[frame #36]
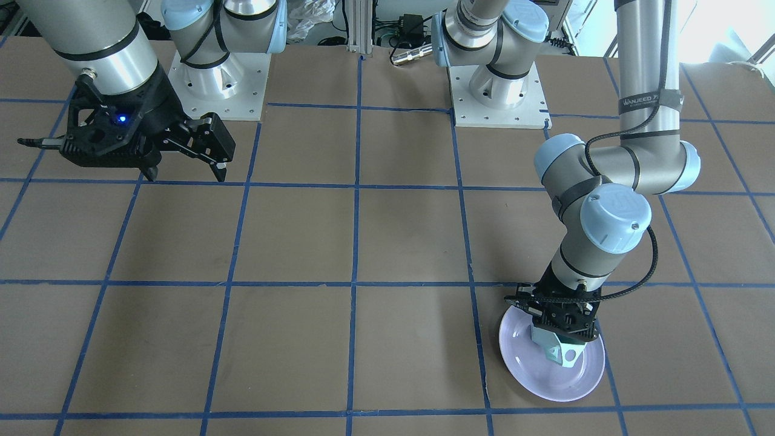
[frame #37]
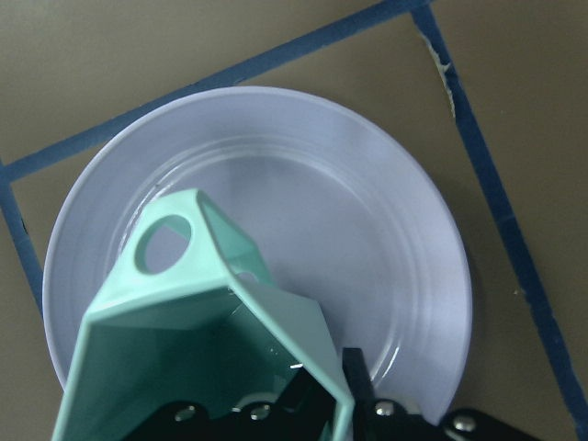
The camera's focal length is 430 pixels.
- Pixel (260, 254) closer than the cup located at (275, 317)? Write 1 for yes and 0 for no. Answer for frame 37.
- 0
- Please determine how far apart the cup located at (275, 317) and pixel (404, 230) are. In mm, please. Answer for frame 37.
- Estimated: 93 millimeters.
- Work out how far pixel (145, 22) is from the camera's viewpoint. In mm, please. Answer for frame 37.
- Its depth is about 224 millimeters.
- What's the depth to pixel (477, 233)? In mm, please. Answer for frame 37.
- The depth is 209 millimeters.
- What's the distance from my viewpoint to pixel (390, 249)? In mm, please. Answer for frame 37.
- Roughly 206 millimeters from the viewpoint.
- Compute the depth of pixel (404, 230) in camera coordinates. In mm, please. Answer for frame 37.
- I'd say 201 millimeters.
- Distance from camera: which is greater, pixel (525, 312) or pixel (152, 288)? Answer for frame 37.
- It would be pixel (525, 312).
